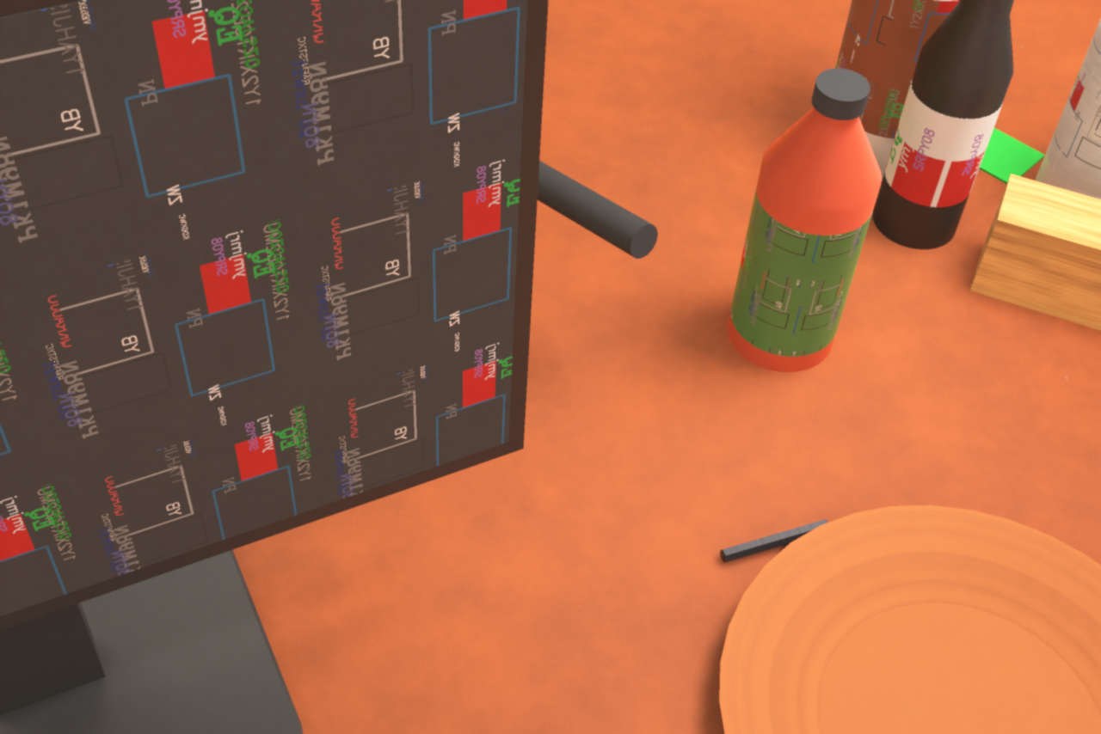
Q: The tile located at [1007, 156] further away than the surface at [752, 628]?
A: Yes.
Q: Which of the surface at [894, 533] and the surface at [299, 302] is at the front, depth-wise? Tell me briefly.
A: Pretty sure it's the surface at [299, 302].
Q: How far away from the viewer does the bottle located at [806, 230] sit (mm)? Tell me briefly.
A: Estimated at 795 millimeters.
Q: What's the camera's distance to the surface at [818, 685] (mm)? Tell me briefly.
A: Estimated at 730 millimeters.
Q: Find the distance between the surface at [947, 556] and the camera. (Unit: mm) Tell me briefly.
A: Somewhere near 780 millimeters.
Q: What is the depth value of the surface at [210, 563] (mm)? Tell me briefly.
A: About 756 millimeters.
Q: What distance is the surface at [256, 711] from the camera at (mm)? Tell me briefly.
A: The camera is 698 millimeters from the surface at [256, 711].
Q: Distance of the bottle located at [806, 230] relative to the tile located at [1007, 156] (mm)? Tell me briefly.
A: roughly 325 millimeters
